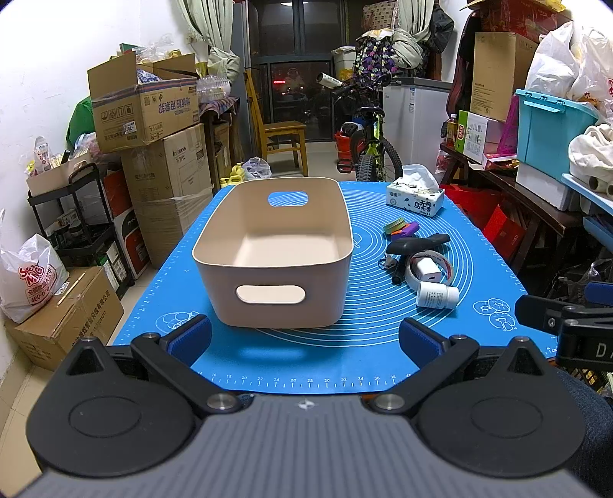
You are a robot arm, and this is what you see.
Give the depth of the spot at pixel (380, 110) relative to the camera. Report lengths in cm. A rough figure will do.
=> 103 cm.
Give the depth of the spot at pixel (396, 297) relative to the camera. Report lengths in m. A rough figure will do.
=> 0.43 m.
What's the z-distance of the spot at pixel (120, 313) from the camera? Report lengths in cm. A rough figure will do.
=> 100 cm.
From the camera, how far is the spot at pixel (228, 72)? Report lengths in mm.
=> 1688 mm.
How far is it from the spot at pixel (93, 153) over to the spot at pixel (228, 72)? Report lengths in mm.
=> 1221 mm.
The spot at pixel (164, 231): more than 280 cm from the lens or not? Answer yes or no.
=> No.
